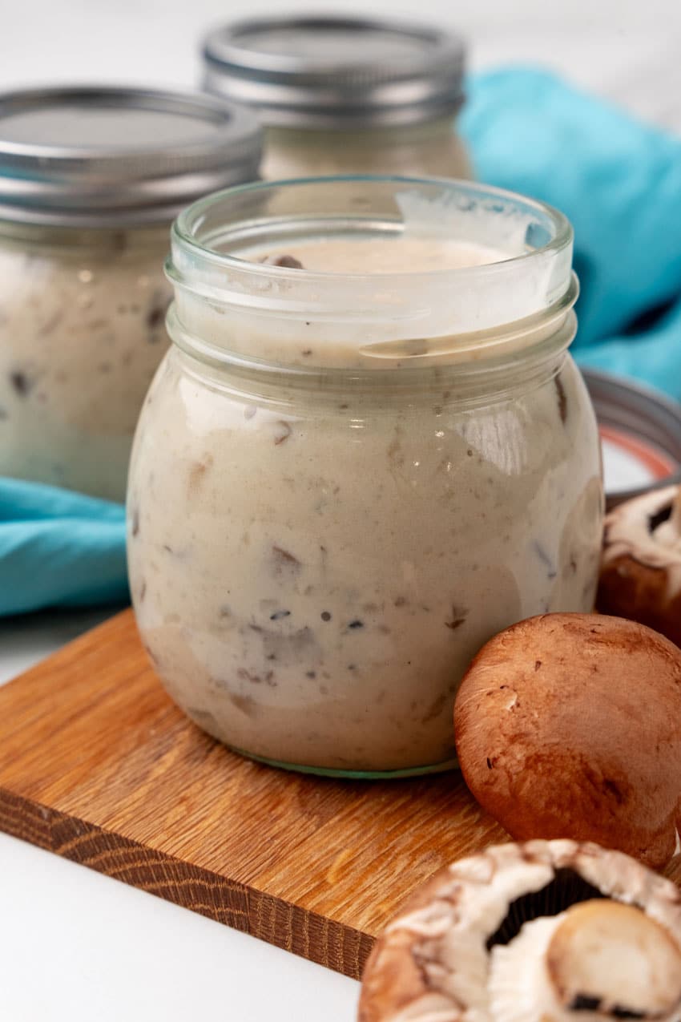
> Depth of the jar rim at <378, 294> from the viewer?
Around 43.7 cm.
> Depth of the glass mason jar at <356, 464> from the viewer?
Around 44.3 cm.
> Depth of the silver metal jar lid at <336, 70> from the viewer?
Around 68.2 cm.
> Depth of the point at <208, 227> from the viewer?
Around 49.3 cm.
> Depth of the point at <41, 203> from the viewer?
Around 57.5 cm.
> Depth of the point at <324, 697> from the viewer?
Around 46.0 cm.
